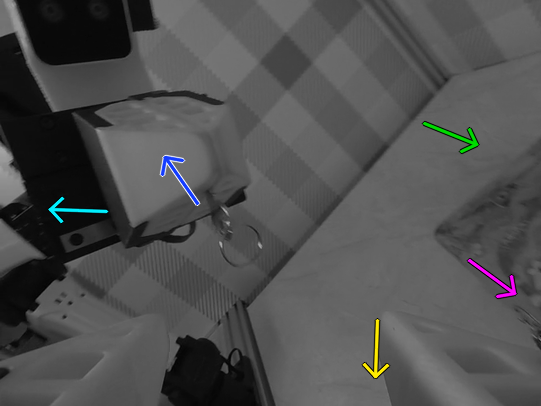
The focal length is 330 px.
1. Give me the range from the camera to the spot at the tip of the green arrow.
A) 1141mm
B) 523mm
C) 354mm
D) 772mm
B
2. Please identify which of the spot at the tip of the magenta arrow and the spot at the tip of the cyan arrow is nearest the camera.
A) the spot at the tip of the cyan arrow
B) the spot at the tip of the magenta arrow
A
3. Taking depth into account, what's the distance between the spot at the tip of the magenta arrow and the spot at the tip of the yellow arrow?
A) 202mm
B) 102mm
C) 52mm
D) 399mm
A
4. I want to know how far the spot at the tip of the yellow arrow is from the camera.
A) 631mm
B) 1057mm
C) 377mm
C
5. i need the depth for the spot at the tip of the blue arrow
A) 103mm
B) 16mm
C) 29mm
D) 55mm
A
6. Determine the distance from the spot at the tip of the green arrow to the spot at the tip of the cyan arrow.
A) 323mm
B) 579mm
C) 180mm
B
